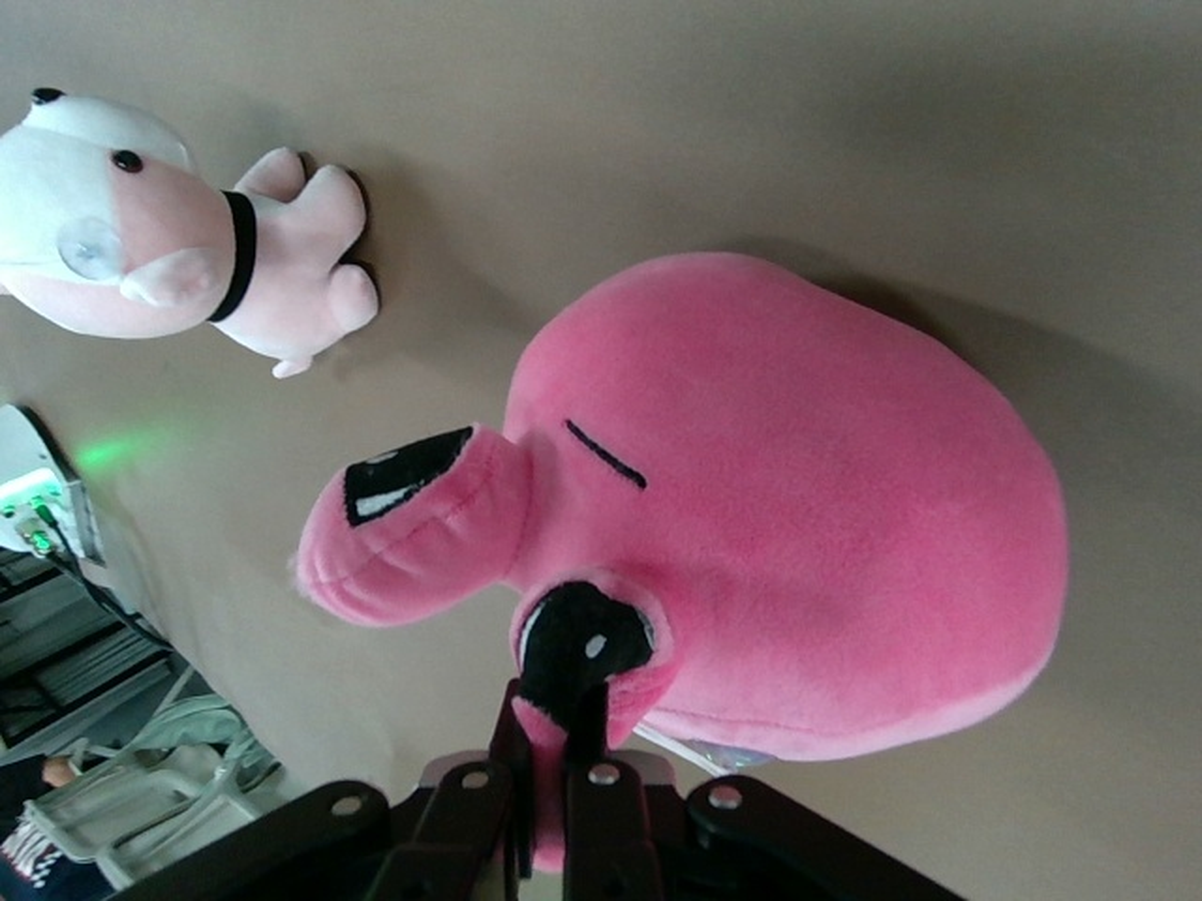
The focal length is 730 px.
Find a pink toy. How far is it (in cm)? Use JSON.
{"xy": [761, 511], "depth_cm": 17.8}
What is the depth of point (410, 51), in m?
0.364
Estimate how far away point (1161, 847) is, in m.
0.300
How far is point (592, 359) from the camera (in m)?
0.196
